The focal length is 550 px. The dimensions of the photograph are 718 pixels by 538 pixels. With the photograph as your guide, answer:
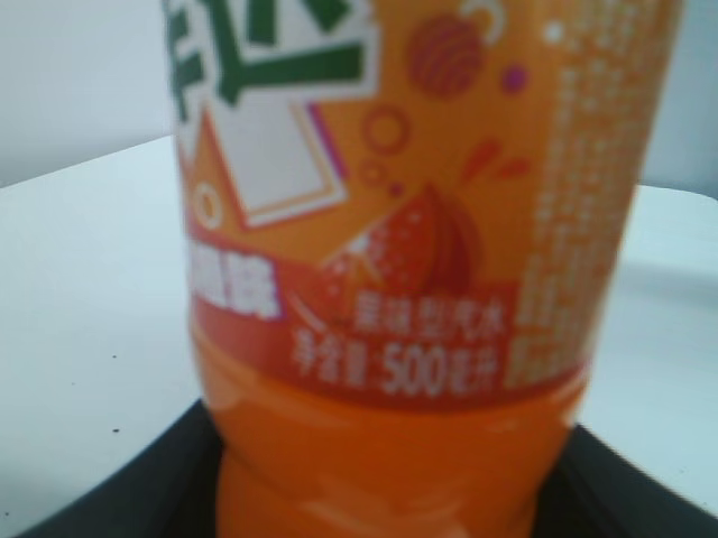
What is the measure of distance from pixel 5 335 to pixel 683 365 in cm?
36.2

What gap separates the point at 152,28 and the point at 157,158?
0.173 m

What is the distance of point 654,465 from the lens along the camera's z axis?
235 millimetres

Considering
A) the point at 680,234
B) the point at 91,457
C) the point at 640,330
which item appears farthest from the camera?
the point at 680,234

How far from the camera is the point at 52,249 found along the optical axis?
37.8 centimetres

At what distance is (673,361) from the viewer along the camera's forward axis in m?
0.304

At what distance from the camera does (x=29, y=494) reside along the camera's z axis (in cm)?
21.0

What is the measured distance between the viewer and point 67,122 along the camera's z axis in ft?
1.922

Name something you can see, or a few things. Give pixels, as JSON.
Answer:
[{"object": "bottle", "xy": [404, 258]}]

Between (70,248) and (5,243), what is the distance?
42 mm

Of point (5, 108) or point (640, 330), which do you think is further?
point (5, 108)

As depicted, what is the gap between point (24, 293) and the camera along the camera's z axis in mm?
329

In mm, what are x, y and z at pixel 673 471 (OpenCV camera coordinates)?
(130, 91, 233)

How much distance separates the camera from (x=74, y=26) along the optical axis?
55.9 centimetres

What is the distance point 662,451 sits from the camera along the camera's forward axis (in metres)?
0.243

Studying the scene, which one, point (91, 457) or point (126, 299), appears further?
point (126, 299)

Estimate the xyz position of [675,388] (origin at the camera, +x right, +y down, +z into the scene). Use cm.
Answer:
(16.0, 6.9, 28.3)
